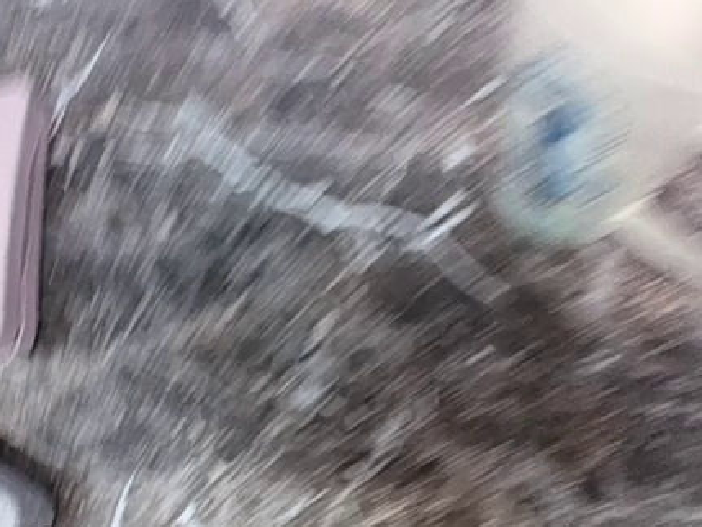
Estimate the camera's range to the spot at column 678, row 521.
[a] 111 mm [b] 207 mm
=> b
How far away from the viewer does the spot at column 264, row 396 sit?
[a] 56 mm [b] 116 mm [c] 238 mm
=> c
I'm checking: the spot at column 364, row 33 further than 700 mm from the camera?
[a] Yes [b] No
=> b
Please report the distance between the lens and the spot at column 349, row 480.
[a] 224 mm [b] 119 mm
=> a
